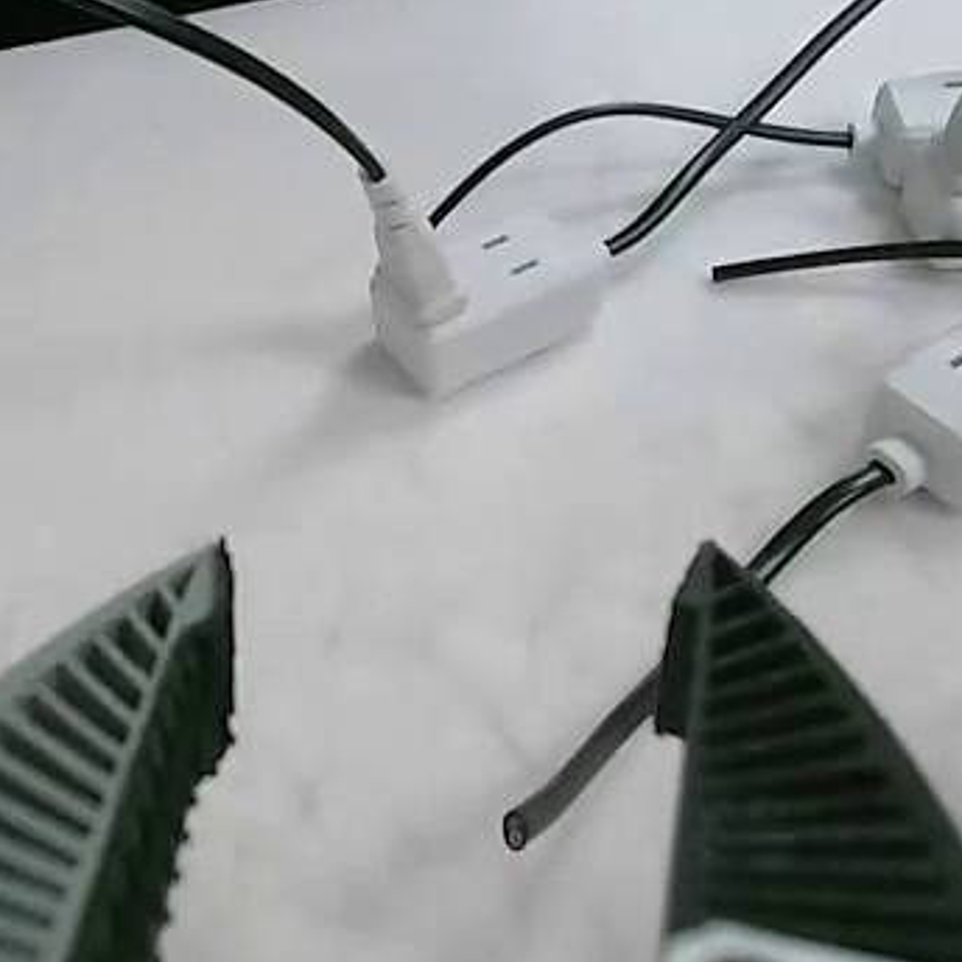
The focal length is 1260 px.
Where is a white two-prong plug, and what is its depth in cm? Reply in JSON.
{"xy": [465, 306], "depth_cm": 28.1}
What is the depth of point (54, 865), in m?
0.088
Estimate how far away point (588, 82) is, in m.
0.389
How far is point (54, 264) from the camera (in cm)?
35.6
